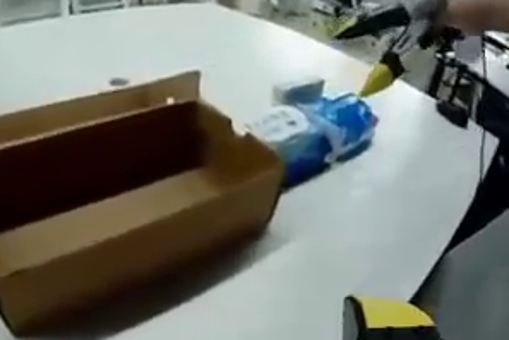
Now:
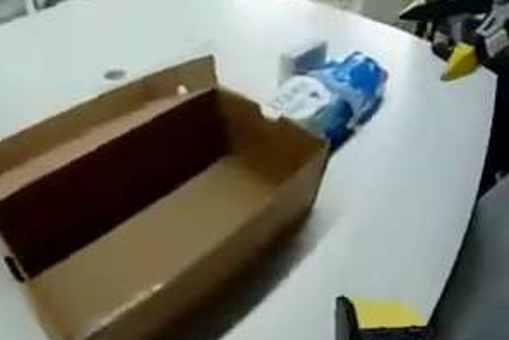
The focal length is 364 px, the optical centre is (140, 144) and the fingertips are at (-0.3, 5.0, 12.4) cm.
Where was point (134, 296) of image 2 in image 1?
[66, 249]
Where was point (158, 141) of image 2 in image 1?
[131, 138]
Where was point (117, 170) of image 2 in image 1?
[88, 155]
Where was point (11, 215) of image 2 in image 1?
out of view
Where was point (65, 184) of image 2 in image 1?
[39, 157]
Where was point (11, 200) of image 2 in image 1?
out of view
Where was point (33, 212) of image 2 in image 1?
[5, 174]
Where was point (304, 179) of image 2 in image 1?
[256, 190]
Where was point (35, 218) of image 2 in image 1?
[5, 180]
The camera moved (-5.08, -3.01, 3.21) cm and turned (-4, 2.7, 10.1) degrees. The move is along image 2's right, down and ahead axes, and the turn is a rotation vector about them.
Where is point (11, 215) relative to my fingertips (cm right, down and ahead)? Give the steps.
In image 1: out of view, so can't triangulate
Depth ≈ 30.8 cm
Right of the camera ≈ -11.7 cm
Down from the camera ≈ 6.4 cm
Offset = (right, down, depth) - fingertips = (-11.7, 6.4, 30.8) - (-0.3, 5.0, 12.4) = (-11.4, 1.4, 18.4) cm
Between the fingers? no
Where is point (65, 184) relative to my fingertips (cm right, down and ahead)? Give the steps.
In image 1: (39, 157)
Lens distortion: small
Without the rotation = (39, 157) rotated by (4, -2.7, -10.1) degrees = (22, 151)
Parallax in x = 22 - 65 = -43 px
Pixels from centre = 22 - 140 = -118 px
Depth = (focal length × move right - pixels from centre × move ahead) / parallax = (364 × (-5.08) - (-118) × 3.21) / (-43) = (-1849.12 - (-378.78)) / (-43) = -1470.34 / (-43) = 34.2 cm
Right of the camera ≈ -7.2 cm
Down from the camera ≈ 3.9 cm
Offset = (right, down, depth) - fingertips = (-7.2, 3.9, 34.2) - (-0.3, 5.0, 12.4) = (-6.9, -1.1, 21.8) cm
Between the fingers? no
